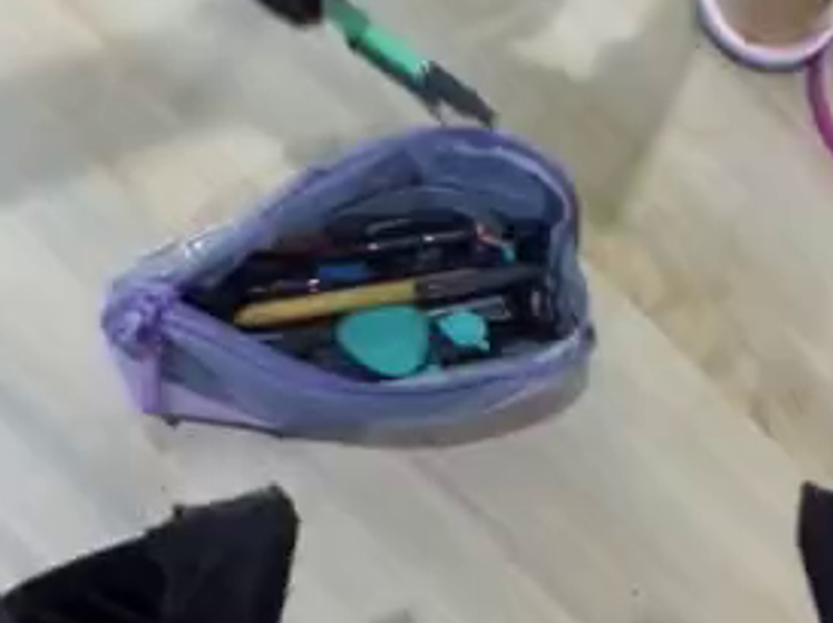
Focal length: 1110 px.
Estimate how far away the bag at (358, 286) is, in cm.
48.4
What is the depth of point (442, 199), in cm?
51.7
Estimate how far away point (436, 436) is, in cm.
54.4
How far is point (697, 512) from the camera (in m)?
0.562
